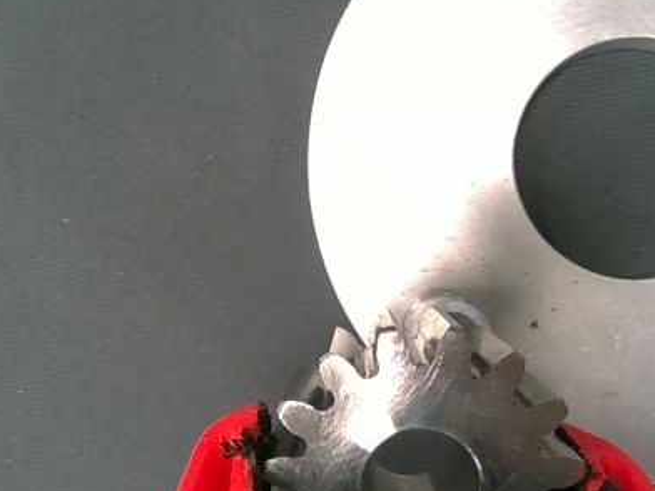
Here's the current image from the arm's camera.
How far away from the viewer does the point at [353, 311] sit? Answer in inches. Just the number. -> 5.5
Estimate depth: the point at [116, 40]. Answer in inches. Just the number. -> 6.0
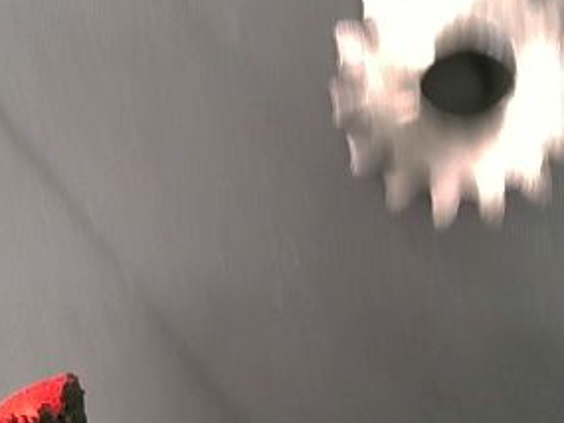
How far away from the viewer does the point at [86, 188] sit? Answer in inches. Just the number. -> 5.8
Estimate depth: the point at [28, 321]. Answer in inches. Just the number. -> 6.0
